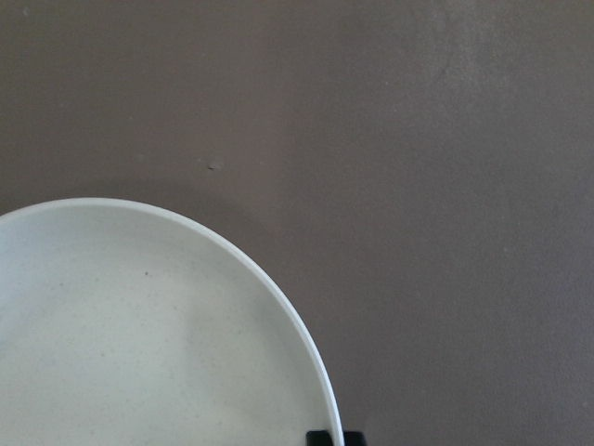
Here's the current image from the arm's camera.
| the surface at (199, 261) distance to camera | 17.5 cm |
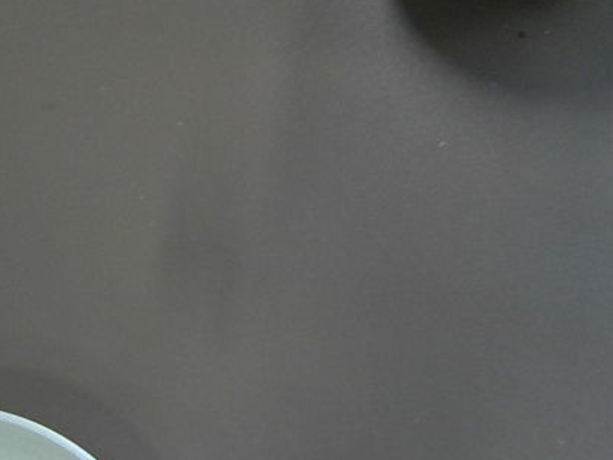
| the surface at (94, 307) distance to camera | 29.1 cm |
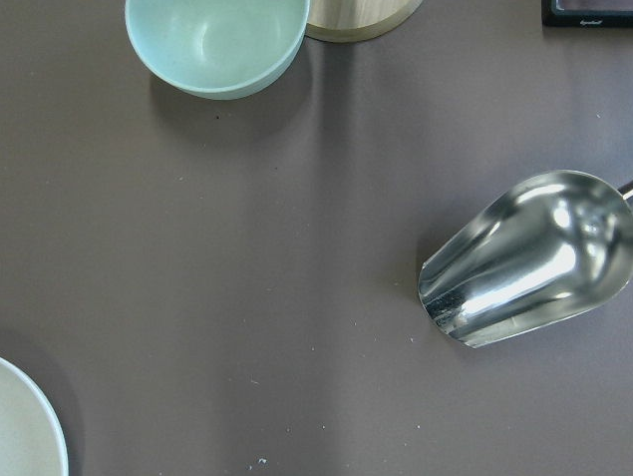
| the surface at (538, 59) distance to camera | 36.3 cm |
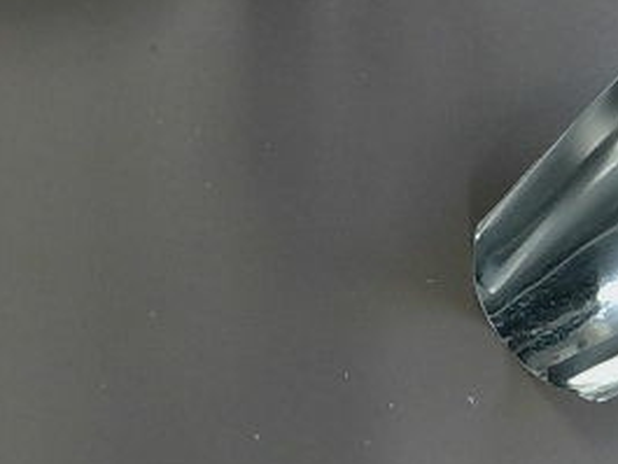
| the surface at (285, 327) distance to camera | 37.8 cm |
